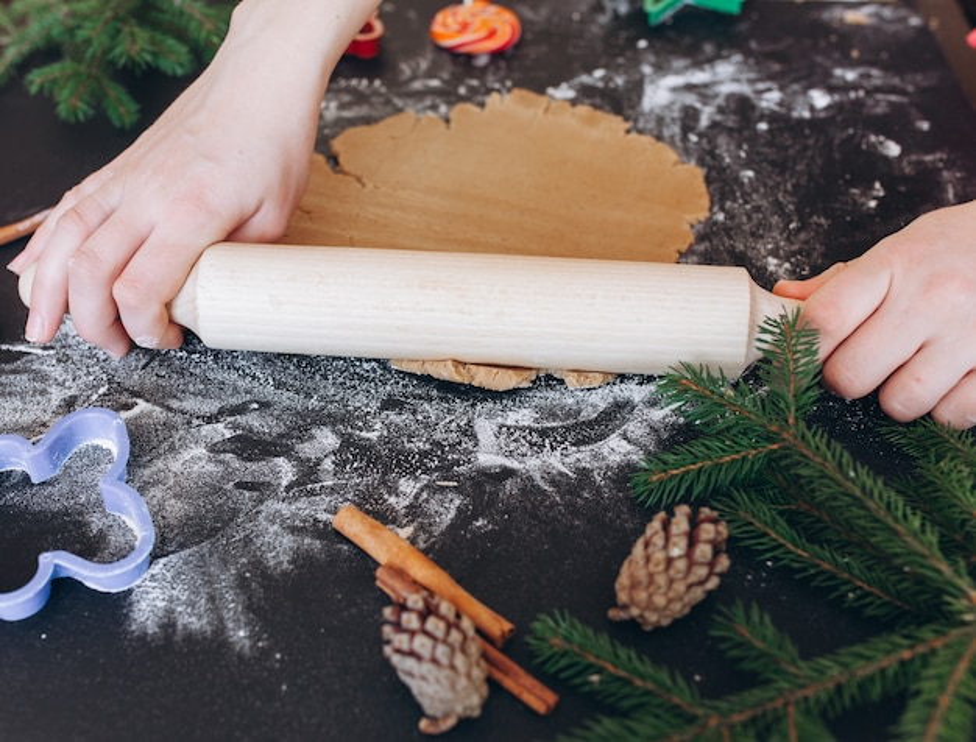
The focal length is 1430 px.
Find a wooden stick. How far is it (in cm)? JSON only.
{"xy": [418, 569], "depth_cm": 58.7}
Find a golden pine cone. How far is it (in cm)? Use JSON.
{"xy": [437, 658], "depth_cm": 53.6}
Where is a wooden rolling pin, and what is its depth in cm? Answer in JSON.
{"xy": [470, 306], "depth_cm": 63.4}
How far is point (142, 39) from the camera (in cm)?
81.3
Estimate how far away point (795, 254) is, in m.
0.74
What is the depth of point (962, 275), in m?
0.62
